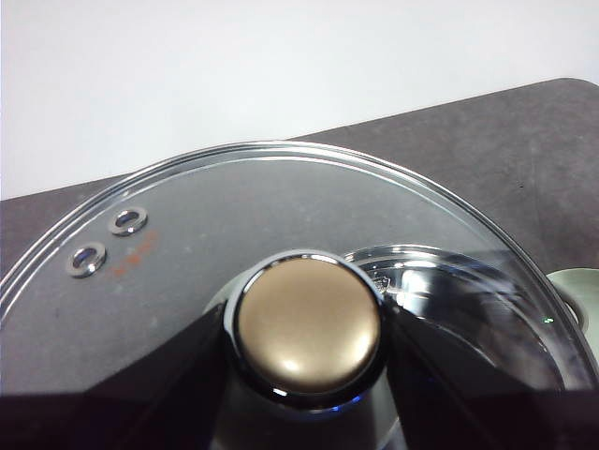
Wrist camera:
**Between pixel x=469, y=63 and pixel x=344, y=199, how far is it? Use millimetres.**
As the crow flies, pixel x=344, y=199 to pixel x=469, y=63 is 835 mm.

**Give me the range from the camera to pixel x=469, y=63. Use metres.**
The camera is separated from pixel x=469, y=63 by 0.889 m.

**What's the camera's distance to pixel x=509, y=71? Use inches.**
Looking through the camera, pixel x=509, y=71 is about 37.0 in away.

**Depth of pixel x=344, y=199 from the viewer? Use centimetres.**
Pixel x=344, y=199 is at a depth of 19.1 cm.

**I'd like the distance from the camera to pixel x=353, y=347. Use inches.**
The range from the camera to pixel x=353, y=347 is 4.1 in.

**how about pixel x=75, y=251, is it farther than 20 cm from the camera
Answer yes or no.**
No.

